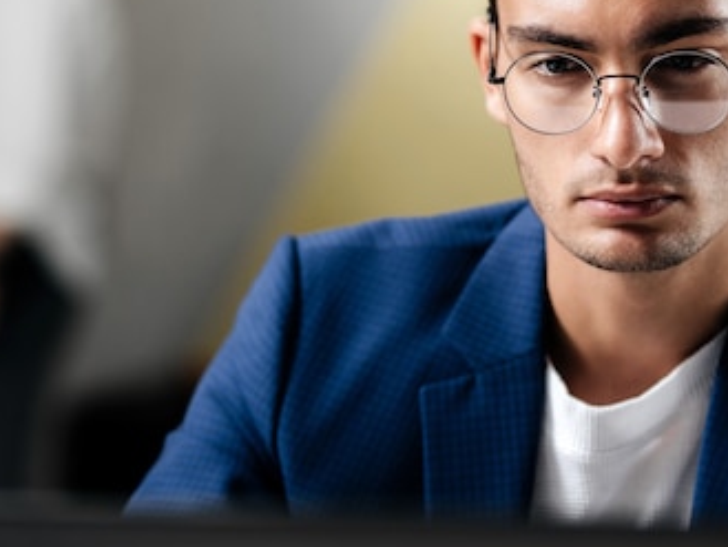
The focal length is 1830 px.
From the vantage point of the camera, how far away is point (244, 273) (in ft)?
12.7

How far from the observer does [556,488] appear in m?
1.16

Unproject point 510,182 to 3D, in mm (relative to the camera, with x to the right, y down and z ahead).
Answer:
(100, -62, 1253)

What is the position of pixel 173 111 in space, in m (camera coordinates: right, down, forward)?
(-0.40, -0.34, 3.87)

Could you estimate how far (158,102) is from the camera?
387 centimetres

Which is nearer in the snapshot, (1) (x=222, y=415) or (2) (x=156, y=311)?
(1) (x=222, y=415)

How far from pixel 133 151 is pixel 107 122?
0.43 metres

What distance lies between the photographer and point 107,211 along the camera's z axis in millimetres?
3573

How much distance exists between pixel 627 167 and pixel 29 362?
2400 millimetres

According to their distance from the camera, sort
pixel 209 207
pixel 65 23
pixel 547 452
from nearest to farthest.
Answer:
pixel 547 452
pixel 65 23
pixel 209 207

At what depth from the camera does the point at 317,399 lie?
1213mm

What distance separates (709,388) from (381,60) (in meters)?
2.54

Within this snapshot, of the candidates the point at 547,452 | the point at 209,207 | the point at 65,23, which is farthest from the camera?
the point at 209,207

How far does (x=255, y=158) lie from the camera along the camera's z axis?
12.6 ft

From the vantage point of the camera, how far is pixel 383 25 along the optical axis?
3731 mm

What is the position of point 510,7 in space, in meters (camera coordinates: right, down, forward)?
(0.09, -0.17, 1.15)

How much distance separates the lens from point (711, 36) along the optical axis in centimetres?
110

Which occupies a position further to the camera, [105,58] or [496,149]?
[105,58]

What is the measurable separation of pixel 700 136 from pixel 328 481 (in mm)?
328

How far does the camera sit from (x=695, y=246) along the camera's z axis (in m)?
1.15

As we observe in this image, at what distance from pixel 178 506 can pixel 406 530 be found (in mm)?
498

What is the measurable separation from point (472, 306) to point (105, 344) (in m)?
2.75

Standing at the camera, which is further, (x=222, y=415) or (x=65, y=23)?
(x=65, y=23)
